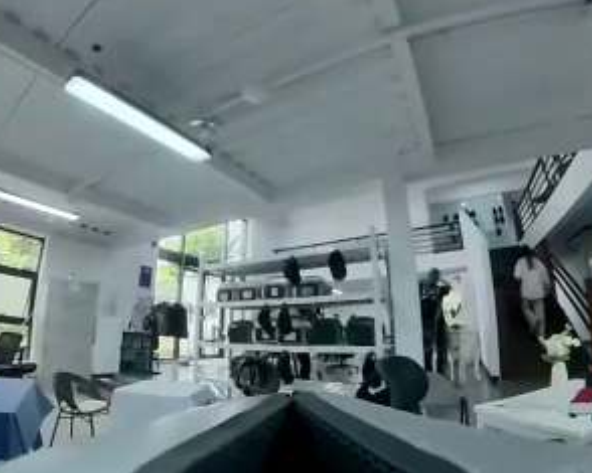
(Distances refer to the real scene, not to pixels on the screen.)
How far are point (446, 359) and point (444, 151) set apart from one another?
115.90 inches

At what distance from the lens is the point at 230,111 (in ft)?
7.846

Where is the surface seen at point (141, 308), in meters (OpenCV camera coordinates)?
(-2.978, 1.405, 5.431)

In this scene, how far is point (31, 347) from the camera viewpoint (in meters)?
3.887

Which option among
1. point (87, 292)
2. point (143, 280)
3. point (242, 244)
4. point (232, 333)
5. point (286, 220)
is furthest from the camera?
point (286, 220)

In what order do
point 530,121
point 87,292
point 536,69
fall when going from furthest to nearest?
point 87,292
point 530,121
point 536,69

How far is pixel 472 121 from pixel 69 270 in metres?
5.989

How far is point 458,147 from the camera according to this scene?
2.694 metres

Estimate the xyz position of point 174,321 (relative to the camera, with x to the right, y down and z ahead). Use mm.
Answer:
(-2382, 1659, 5598)

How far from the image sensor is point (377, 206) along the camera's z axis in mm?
6992

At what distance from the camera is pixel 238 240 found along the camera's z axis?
7300mm

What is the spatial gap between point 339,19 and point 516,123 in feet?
6.490

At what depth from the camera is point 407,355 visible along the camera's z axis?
8.361ft

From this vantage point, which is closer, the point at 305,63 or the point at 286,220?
the point at 305,63

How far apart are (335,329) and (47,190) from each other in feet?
11.914

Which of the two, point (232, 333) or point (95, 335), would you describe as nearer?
point (232, 333)

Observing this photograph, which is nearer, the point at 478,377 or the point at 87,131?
the point at 87,131

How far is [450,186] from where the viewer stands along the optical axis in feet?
23.642

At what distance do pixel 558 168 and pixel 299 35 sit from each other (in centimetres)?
481.1

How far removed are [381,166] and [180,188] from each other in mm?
2419

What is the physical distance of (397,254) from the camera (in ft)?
9.269

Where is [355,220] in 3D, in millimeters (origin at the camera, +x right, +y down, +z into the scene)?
(1433, -389, 7240)

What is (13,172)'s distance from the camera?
8.525 feet
